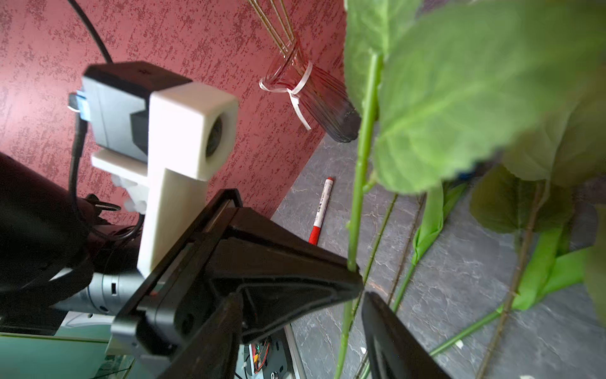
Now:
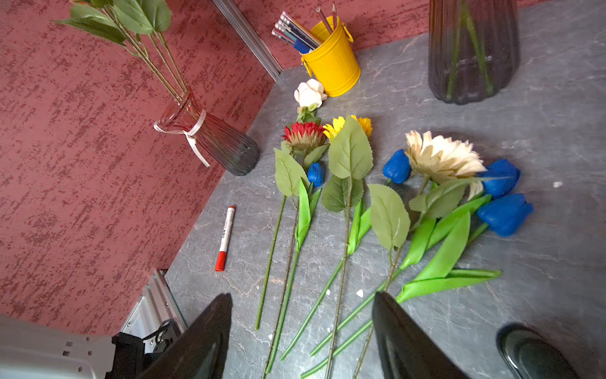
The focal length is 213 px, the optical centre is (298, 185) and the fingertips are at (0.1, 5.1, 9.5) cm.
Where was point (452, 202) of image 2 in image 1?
out of view
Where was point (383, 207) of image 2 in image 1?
out of view
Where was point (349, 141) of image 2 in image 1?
[569, 117]
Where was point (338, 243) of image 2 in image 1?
[490, 279]
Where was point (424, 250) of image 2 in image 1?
out of view
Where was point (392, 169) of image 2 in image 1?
out of view
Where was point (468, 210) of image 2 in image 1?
out of view
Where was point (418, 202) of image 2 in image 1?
out of view
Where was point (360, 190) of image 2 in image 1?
[566, 209]
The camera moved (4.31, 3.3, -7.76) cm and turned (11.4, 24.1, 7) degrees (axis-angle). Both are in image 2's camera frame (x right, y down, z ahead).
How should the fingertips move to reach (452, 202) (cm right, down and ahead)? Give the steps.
Same point in image 1: out of view, so can't triangulate
Depth by eye ≈ 25.0 cm
Right of the camera = (x - centre x) · depth / focal length = (452 - 298) · 25.0 / 213 = 18.1 cm
Down from the camera = (y - centre y) · depth / focal length = (202 - 185) · 25.0 / 213 = 2.0 cm
Offset = (right, down, depth) - fingertips = (18.1, 2.0, 25.0) - (0.1, 5.1, 9.5) = (18.0, -3.1, 15.5) cm
Would the fingertips close on that exact spot? no
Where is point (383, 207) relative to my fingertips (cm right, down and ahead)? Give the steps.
Same point in image 1: out of view, so can't triangulate
Depth by eye ≈ 30.0 cm
Right of the camera = (x - centre x) · depth / focal length = (383 - 298) · 30.0 / 213 = 12.0 cm
Down from the camera = (y - centre y) · depth / focal length = (207 - 185) · 30.0 / 213 = 3.1 cm
Offset = (right, down, depth) - fingertips = (12.0, 3.1, 30.0) - (0.1, 5.1, 9.5) = (11.9, -2.0, 20.5) cm
Would the fingertips close on that exact spot? no
